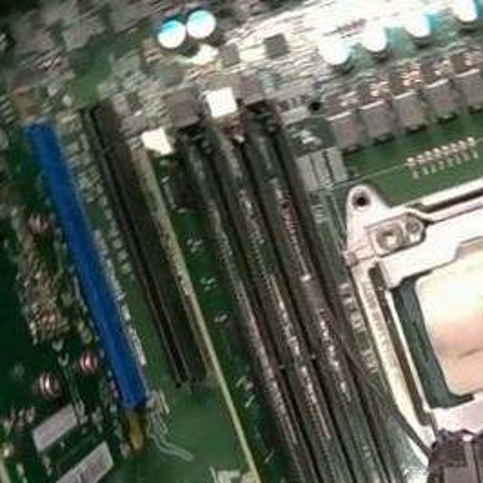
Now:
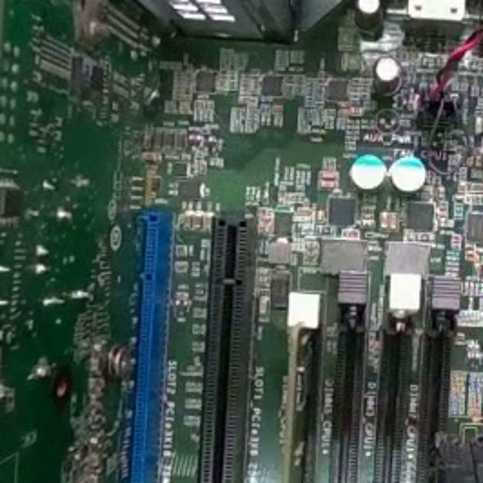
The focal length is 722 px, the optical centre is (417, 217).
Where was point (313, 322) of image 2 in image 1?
[166, 149]
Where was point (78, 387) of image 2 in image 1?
[8, 236]
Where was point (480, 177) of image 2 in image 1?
[261, 9]
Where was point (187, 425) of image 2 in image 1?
[126, 272]
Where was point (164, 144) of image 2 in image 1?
[26, 78]
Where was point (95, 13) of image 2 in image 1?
out of view
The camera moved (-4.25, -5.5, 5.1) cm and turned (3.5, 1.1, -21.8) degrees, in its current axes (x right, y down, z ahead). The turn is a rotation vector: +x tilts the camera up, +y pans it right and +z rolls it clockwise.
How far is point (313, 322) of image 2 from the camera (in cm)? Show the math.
In image 1: (166, 149)
Lens distortion: small
Without the rotation = (166, 149) rotated by (-3.5, -1.1, 21.8) degrees = (188, 101)
Disparity in y = 101 - 322 = -221 px
Pixels from centre = 101 - 217 = -116 px
Depth = (focal length * move down - pixels from centre * move ahead) / disparity = (722 * (-5.5) - (-116) * 5.1) / (-221) = (-3971 - (-591.6)) / (-221) = -3379.4 / (-221) = 15.3 cm
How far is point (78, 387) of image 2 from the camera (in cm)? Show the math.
In image 1: (8, 236)
Lens distortion: small
Without the rotation = (8, 236) rotated by (-3.5, -1.1, 21.8) degrees = (5, 122)
Disparity in y = 122 - 387 = -265 px
Pixels from centre = 122 - 217 = -95 px
Depth = (focal length * move down - pixels from centre * move ahead) / disparity = (722 * (-5.5) - (-95) * 5.1) / (-265) = (-3971 - (-484.5)) / (-265) = -3486.5 / (-265) = 13.2 cm
